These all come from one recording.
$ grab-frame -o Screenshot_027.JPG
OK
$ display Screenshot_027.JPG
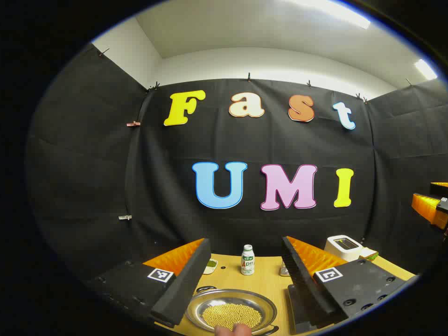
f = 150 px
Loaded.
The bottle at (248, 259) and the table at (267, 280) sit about 15.3 centimetres from each other.
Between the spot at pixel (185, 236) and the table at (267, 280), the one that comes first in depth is the table at (267, 280).
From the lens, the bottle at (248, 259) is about 53.4 centimetres away.
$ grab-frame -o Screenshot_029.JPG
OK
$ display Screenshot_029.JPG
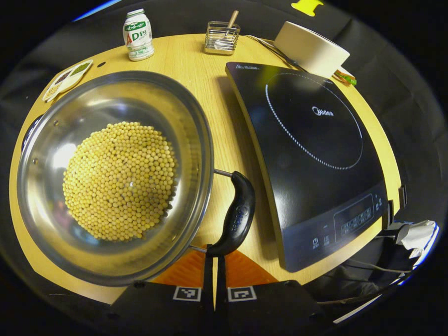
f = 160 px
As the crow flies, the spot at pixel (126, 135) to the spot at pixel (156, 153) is 6.0 centimetres.
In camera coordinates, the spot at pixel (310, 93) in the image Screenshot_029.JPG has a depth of 21.7 centimetres.
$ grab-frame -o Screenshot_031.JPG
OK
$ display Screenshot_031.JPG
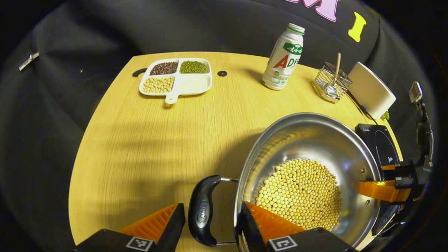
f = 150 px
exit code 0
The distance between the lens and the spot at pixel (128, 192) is 15.8 centimetres.
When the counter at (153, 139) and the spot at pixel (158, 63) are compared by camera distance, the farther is the spot at pixel (158, 63).
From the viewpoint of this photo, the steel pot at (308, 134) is 22.1 centimetres away.
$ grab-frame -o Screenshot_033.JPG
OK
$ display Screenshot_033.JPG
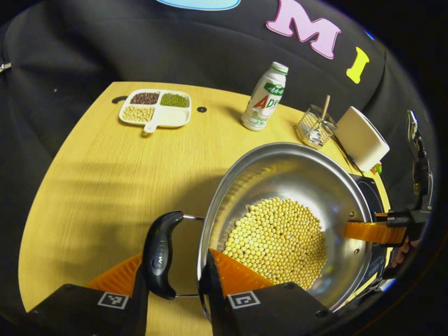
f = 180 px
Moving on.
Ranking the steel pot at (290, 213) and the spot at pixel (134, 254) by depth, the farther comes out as the steel pot at (290, 213).
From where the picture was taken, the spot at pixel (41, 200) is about 15.0 centimetres away.
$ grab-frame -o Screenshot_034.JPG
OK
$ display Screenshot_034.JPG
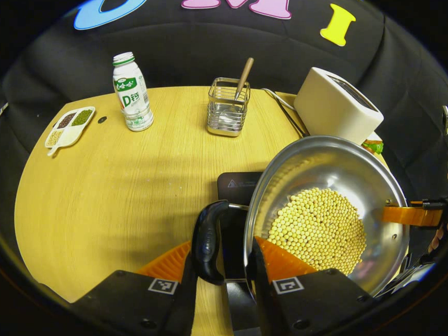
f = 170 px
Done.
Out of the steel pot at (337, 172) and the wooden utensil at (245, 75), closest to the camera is the steel pot.
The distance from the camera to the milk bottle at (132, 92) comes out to 24.1 centimetres.
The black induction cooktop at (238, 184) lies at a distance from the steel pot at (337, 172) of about 16.2 centimetres.
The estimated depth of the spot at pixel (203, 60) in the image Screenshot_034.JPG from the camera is 43.5 centimetres.
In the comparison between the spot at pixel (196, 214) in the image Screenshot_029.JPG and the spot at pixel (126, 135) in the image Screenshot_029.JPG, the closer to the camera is the spot at pixel (196, 214) in the image Screenshot_029.JPG.
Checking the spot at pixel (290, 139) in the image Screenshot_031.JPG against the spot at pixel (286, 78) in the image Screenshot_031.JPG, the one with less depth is the spot at pixel (290, 139) in the image Screenshot_031.JPG.
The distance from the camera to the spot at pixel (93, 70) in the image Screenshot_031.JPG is 37.9 centimetres.
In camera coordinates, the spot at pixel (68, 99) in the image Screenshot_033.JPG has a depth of 39.4 centimetres.
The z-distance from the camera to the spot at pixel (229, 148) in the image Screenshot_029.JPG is 22.2 centimetres.
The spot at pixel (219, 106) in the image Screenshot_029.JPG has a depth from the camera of 24.3 centimetres.
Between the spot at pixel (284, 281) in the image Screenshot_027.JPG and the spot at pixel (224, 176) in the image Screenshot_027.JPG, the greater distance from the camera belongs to the spot at pixel (224, 176) in the image Screenshot_027.JPG.
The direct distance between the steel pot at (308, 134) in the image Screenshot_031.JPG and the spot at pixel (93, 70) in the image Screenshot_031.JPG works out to 70.8 centimetres.
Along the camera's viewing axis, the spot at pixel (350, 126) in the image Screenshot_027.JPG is 78.2 centimetres out.
